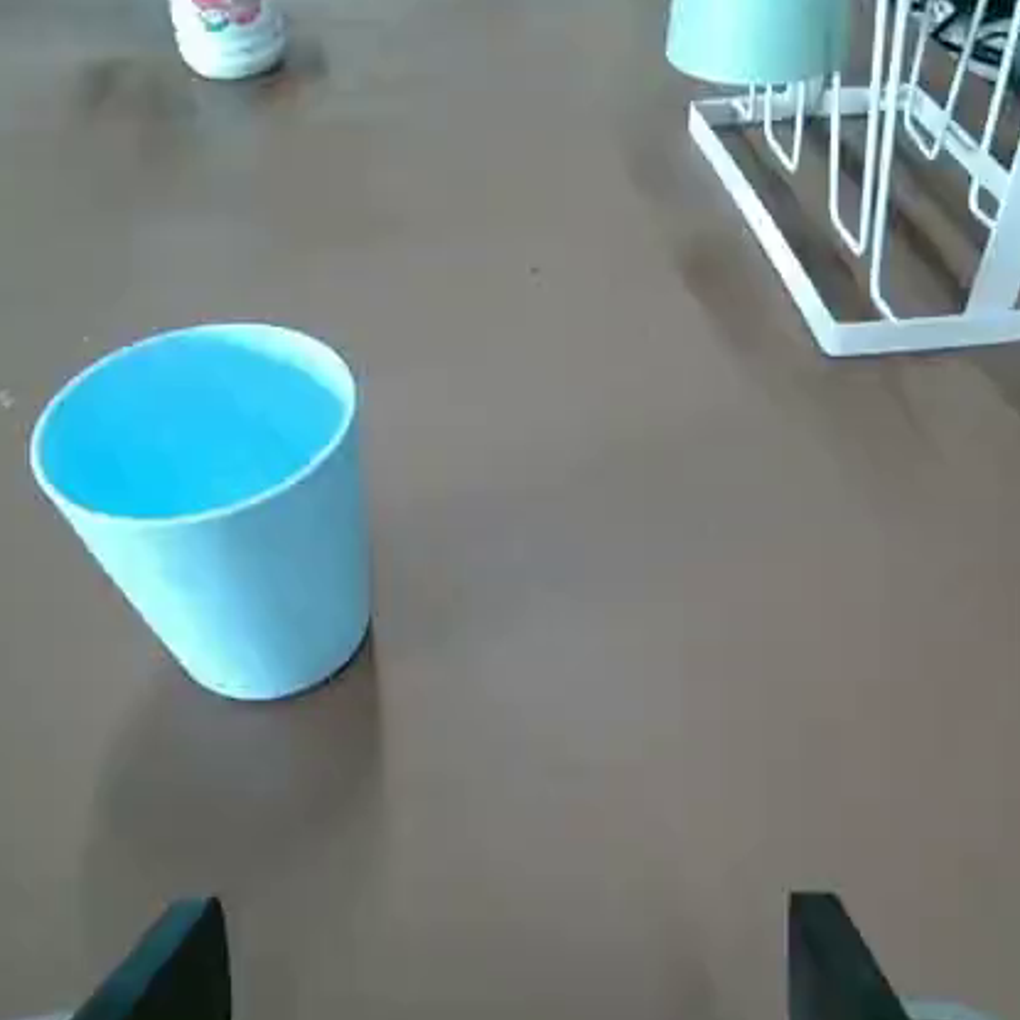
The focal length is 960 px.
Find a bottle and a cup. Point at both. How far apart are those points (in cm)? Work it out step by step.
Bottle: at (229, 28), depth ≈ 57.3 cm
Cup: at (197, 458), depth ≈ 27.1 cm
Gap across the image ≈ 31.3 cm
Depth gap = 57.3 − 27.1 = 30.2 cm
Distance = √(gap across the image² + depth gap²) = √(31.3² + 30.2²) = 43.5 cm
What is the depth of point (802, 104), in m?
0.50
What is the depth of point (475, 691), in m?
0.27
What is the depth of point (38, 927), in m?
0.23
